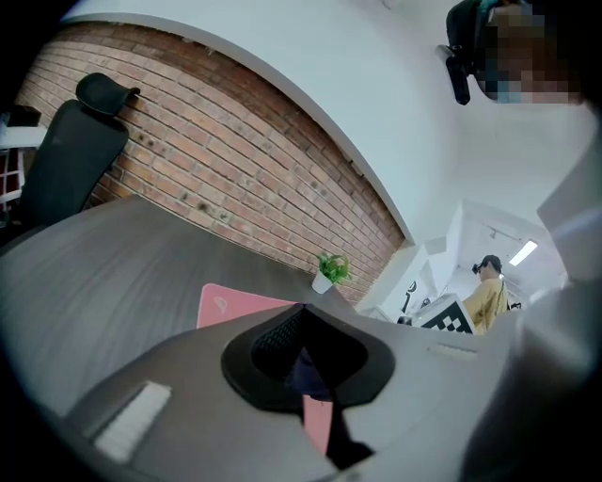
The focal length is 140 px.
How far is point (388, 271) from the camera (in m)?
1.25
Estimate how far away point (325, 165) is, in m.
0.67
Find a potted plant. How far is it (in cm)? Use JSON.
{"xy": [333, 270], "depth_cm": 70.0}
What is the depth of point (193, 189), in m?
0.48
